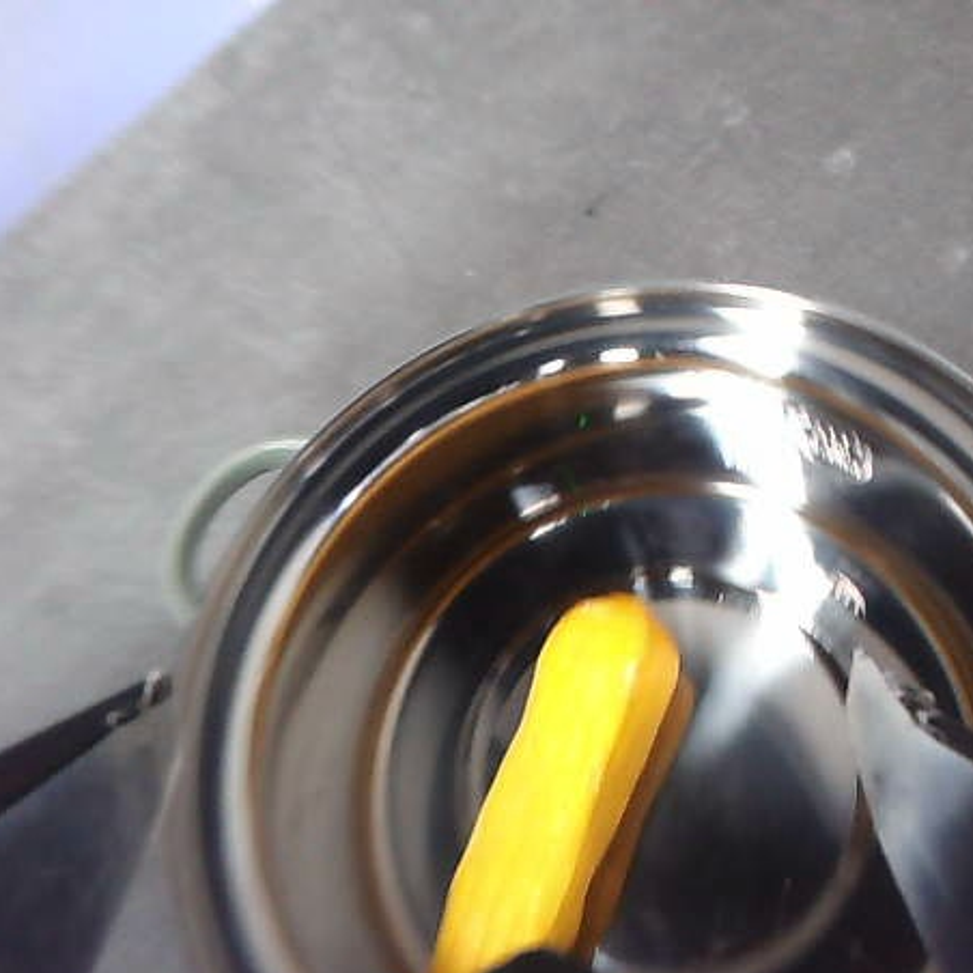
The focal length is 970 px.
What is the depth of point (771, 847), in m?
0.29
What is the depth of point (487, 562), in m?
0.31
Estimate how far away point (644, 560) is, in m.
0.32
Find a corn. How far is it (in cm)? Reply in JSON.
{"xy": [562, 788], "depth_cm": 27.6}
